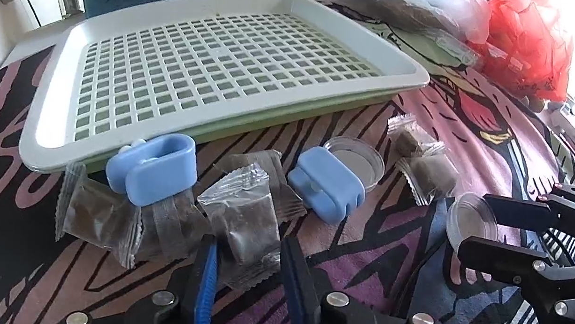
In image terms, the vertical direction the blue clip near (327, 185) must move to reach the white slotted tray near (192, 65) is up.
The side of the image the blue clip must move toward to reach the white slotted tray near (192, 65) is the left.
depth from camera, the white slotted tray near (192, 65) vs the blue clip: farther
